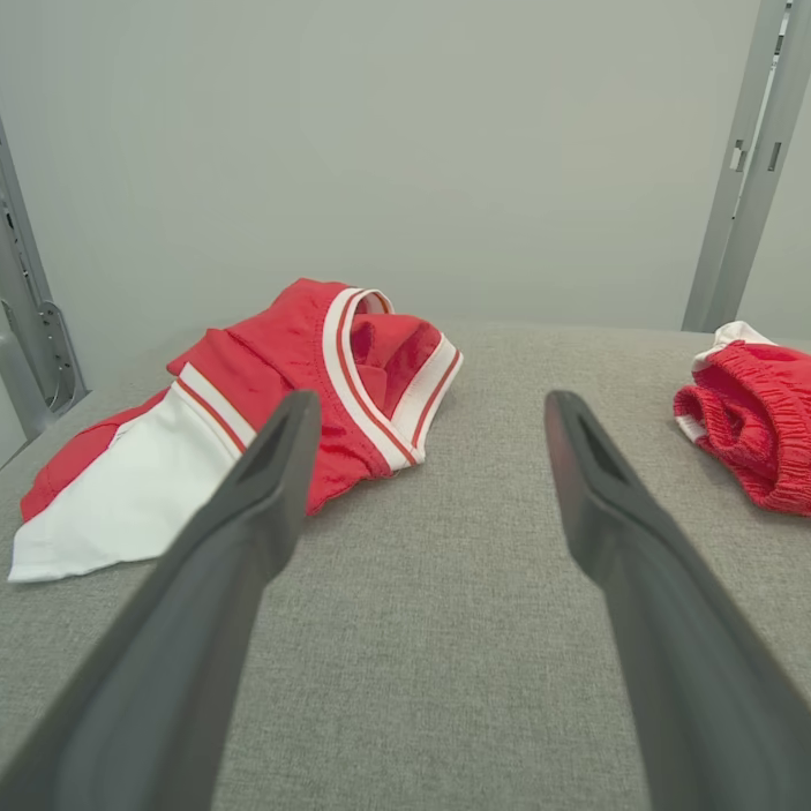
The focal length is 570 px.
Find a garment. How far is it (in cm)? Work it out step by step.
Position in the image: (134, 474)
Edge pixels: (16, 533), (440, 333)
Size in pixels = sqrt((440 - 16)**2 + (533 - 333)**2) = 469 px
True size ~ 24.6 cm
Distance from the camera = focal length * true size / size in pixels = 570 * 24.6 / 469 = 29.9 cm
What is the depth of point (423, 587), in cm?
25.4
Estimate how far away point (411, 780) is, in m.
0.19
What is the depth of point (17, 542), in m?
0.26
